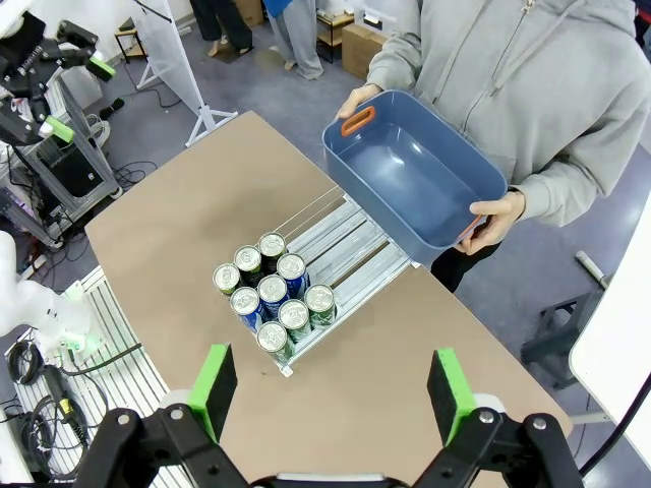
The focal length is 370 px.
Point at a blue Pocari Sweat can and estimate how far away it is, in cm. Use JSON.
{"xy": [245, 299], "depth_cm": 62.2}
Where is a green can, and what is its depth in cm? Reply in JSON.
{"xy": [319, 295], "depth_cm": 62.4}
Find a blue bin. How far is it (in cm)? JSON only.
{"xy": [414, 175], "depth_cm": 66.0}
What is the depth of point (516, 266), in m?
1.75
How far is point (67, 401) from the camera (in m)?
0.76
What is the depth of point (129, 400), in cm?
79.9
